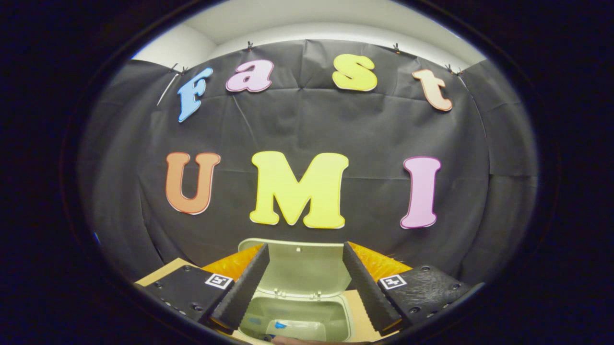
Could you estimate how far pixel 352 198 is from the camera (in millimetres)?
507

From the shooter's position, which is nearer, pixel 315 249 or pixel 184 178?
pixel 315 249

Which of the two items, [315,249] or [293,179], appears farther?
[293,179]

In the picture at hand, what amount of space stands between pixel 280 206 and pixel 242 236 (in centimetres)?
21.5

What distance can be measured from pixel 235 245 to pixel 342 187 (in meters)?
0.493

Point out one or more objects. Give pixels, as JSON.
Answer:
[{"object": "open bin", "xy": [297, 316]}]

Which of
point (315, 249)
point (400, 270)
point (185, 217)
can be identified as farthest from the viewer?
point (185, 217)

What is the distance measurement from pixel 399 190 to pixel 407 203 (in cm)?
6.3

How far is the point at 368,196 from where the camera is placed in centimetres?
49.7

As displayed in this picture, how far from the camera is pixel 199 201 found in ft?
1.662

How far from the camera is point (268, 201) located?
0.529 metres

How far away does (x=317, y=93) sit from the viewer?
1.714 feet

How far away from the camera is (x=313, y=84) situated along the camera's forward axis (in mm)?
520

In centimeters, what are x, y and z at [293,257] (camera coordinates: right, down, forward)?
(-2.4, 13.7, 20.3)

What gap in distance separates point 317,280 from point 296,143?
1.564 feet

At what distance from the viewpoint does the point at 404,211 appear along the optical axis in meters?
0.459

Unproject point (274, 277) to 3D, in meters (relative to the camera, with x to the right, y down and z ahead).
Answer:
(-0.063, 0.209, 0.221)

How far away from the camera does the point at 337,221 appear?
508mm
